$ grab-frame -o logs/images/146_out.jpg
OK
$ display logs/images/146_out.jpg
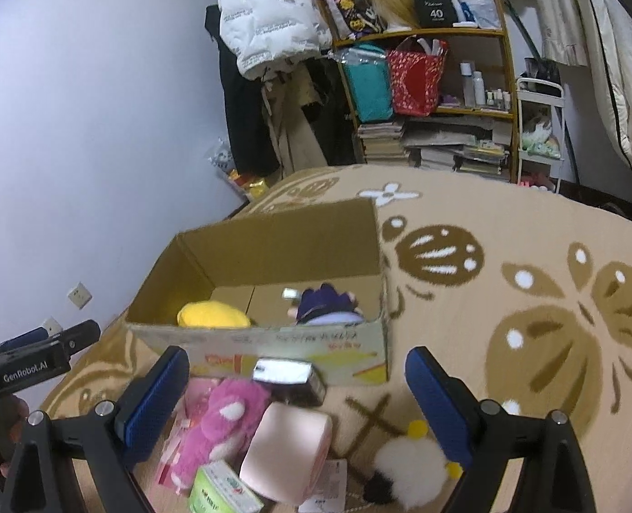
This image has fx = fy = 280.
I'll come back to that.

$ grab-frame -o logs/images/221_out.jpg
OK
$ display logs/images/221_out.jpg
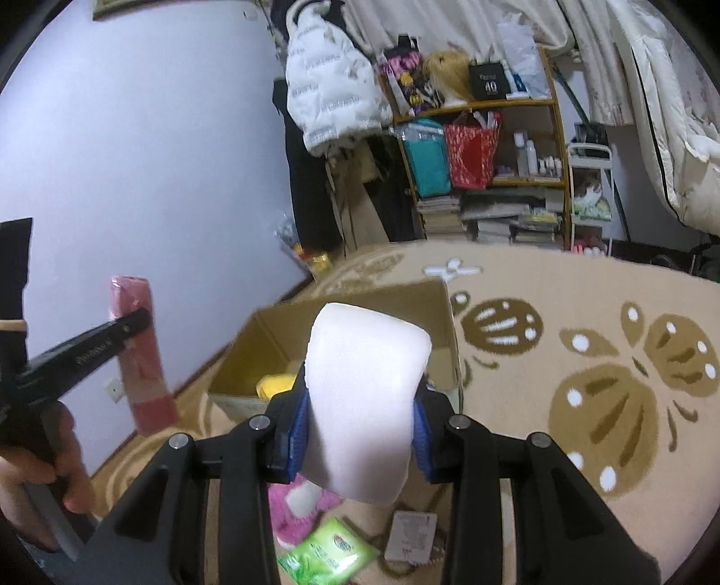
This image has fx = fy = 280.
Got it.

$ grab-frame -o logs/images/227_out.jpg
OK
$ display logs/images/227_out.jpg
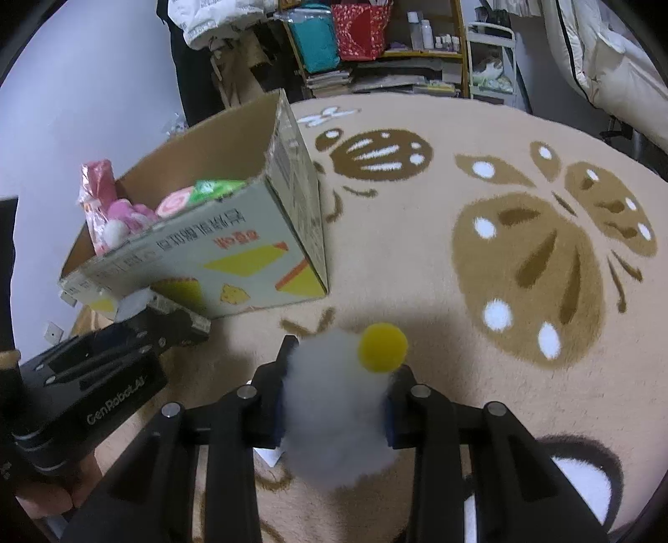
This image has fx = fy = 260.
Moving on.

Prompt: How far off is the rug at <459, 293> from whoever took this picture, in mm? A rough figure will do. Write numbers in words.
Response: one hundred sixty-nine millimetres

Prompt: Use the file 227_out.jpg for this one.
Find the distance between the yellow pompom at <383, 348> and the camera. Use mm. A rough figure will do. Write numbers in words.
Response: eighty-four millimetres

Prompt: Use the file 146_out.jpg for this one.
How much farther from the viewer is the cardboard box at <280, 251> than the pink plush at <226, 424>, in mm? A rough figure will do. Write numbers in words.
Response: one hundred fifty-three millimetres

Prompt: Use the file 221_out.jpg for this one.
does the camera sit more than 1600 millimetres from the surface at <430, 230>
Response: no

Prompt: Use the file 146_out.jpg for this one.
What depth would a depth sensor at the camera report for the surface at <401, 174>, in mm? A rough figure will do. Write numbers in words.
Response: five hundred forty-eight millimetres

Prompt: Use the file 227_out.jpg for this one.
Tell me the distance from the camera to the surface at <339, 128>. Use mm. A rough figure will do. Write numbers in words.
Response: three hundred twenty-seven millimetres

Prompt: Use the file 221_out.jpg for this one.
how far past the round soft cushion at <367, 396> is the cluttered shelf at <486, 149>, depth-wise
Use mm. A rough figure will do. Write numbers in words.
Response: seven hundred fifty-four millimetres

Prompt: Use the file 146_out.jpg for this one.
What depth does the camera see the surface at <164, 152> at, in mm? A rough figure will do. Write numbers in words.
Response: one thousand sixty millimetres

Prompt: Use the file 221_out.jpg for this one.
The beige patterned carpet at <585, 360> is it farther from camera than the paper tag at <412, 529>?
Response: yes

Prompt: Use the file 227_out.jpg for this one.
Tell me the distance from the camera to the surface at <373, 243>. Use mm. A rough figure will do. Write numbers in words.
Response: two hundred nine millimetres

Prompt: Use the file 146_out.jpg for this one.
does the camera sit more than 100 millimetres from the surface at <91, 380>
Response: yes

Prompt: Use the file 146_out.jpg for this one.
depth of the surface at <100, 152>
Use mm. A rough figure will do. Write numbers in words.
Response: eight hundred thirty-one millimetres

